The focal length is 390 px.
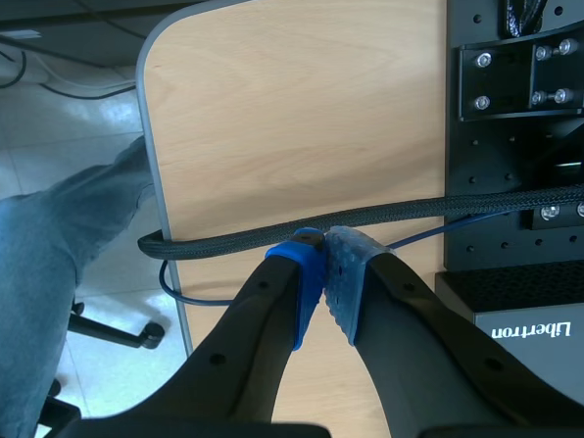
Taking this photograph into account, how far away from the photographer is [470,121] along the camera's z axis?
0.985 feet

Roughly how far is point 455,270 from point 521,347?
0.265ft

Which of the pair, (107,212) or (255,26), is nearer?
(255,26)

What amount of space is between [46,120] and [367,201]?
1.073m

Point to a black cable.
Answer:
(384,217)

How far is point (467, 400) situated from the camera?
2.49 inches

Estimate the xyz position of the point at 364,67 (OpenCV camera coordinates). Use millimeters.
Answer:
(56, -119, 305)

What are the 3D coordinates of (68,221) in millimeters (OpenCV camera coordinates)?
(-346, 5, 590)

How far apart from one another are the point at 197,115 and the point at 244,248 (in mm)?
113

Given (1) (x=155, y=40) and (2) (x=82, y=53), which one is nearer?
(1) (x=155, y=40)

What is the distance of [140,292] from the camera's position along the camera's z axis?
47.11 inches

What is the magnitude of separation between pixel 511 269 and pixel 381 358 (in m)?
0.292

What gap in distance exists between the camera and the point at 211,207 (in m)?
0.330

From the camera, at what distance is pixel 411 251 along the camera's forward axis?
0.344 meters

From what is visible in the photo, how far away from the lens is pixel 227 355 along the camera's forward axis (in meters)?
0.070

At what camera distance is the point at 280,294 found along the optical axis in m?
0.090

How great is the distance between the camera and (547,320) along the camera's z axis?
0.281 m

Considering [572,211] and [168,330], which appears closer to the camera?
[572,211]
